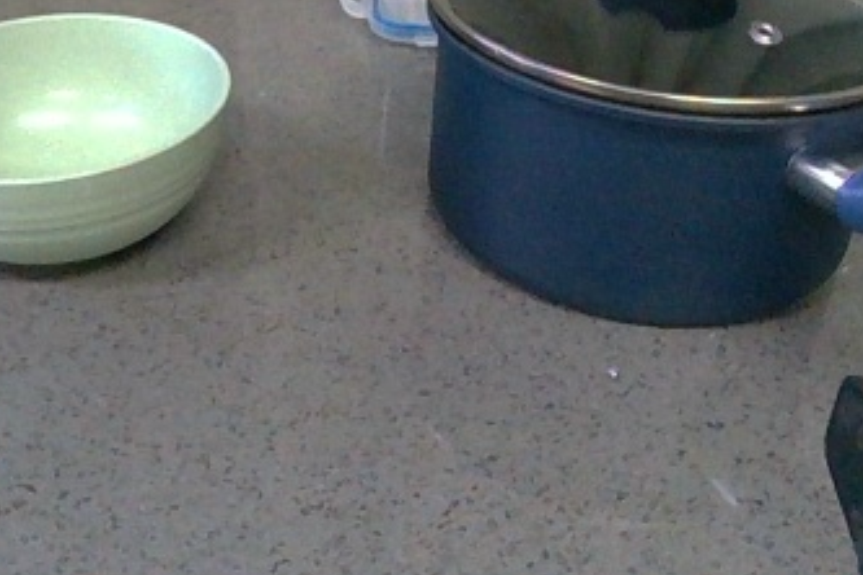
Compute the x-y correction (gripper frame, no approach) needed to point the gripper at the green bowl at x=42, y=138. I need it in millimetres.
left 117 / down 136
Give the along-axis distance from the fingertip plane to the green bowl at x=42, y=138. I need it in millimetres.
307
